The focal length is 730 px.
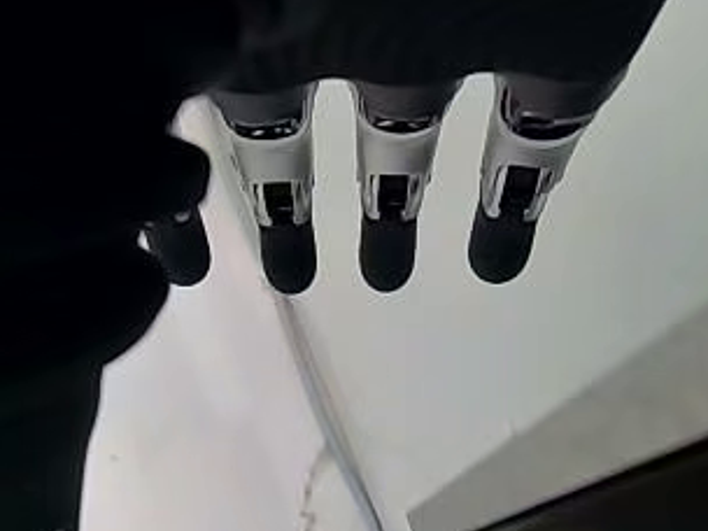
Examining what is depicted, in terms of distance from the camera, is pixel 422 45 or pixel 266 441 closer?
pixel 422 45

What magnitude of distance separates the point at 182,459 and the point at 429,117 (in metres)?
0.42

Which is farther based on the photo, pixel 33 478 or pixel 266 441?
pixel 266 441

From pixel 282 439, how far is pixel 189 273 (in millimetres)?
362

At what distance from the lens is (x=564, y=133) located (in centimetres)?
13.7

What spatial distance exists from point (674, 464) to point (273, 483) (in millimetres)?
351

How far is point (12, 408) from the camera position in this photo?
2.37 inches

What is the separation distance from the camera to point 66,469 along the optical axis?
71 mm

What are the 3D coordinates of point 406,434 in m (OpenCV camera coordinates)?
(0.035, 0.109, 0.465)

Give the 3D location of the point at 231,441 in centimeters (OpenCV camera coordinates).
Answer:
(-8.8, 12.7, 51.5)

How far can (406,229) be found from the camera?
186 millimetres

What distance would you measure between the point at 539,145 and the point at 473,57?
59 millimetres

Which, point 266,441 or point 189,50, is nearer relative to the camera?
point 189,50

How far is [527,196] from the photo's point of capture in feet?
0.53

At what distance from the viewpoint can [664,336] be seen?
0.702 feet

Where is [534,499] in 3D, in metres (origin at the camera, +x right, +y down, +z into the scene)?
(0.071, 0.091, 0.278)

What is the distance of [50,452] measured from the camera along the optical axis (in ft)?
0.22

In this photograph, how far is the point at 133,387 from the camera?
0.52m

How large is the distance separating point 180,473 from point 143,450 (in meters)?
0.03

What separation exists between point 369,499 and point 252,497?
0.08 meters

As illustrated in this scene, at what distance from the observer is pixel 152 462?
1.645 feet
